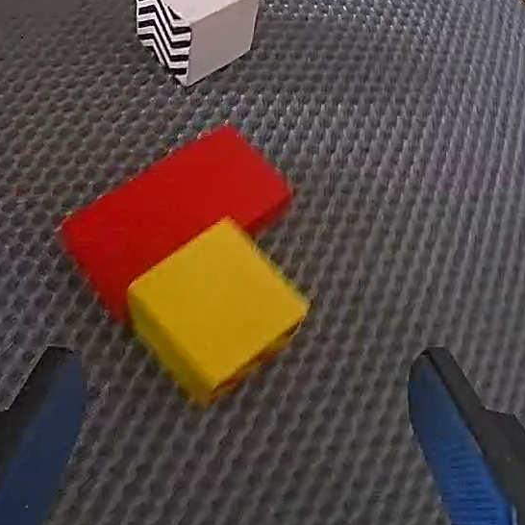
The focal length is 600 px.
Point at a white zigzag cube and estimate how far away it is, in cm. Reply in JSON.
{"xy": [199, 17], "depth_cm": 19.0}
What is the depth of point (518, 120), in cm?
22.3
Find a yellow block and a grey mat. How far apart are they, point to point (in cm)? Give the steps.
Yellow block: pixel (218, 306), depth ≈ 13.9 cm
Grey mat: pixel (348, 512), depth ≈ 14.8 cm
Gap across the image ≈ 7.1 cm
Depth gap = 14.8 − 13.9 = 0.9 cm
Total distance = √(gap across the image² + depth gap²) = √(7.1² + 0.9²) = 7.2 cm
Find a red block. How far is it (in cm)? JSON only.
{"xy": [175, 205], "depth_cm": 16.7}
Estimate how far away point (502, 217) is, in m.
0.200
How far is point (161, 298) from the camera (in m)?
0.138
